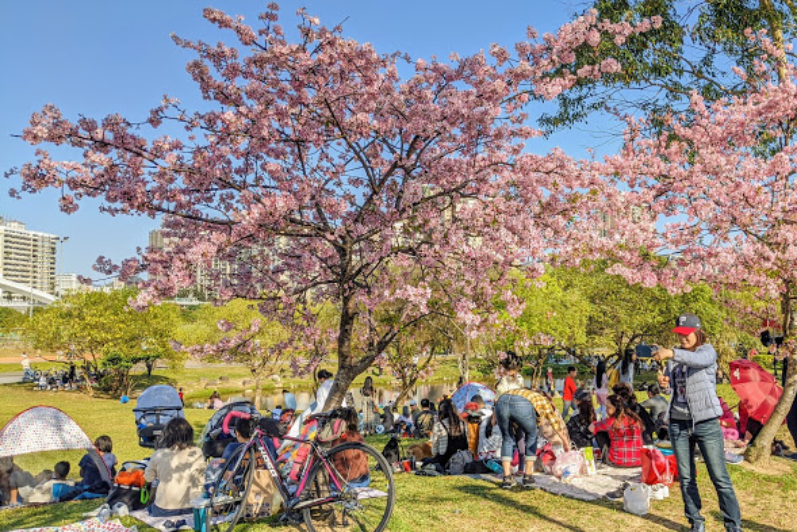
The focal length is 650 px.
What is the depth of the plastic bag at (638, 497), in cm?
718.8
